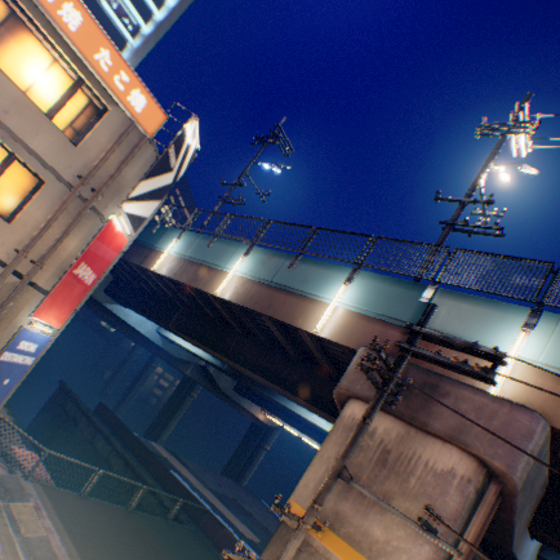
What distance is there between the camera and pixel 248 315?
16.5m

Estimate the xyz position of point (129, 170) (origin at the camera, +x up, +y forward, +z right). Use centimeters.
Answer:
(350, 1362, -498)

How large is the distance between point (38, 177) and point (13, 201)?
1.06 metres

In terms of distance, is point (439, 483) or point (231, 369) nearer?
point (439, 483)

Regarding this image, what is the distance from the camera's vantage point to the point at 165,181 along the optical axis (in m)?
16.3

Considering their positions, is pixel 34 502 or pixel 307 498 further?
pixel 34 502

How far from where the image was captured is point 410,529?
7774 millimetres

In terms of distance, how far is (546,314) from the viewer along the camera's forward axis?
32.8 feet

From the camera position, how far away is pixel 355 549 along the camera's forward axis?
7.95 meters

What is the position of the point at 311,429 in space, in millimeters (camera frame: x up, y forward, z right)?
(-12202, 32646, 2461)

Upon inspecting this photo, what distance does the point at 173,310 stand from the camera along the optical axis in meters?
22.8

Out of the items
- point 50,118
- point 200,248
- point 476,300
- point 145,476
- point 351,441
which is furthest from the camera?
point 145,476

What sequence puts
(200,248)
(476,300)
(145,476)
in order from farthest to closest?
(145,476), (200,248), (476,300)

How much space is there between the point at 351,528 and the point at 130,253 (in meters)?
17.7

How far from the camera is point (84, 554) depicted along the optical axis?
10.8 metres

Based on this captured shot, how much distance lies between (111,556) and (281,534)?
6702 millimetres

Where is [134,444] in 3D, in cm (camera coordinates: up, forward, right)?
(-1065, 2489, -939)

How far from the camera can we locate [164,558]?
13957 millimetres

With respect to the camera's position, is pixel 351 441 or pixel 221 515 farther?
pixel 221 515

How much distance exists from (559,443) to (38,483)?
15.3m

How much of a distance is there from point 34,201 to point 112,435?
1935cm

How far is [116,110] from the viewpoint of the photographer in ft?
42.6

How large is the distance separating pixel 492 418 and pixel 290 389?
28.6 ft
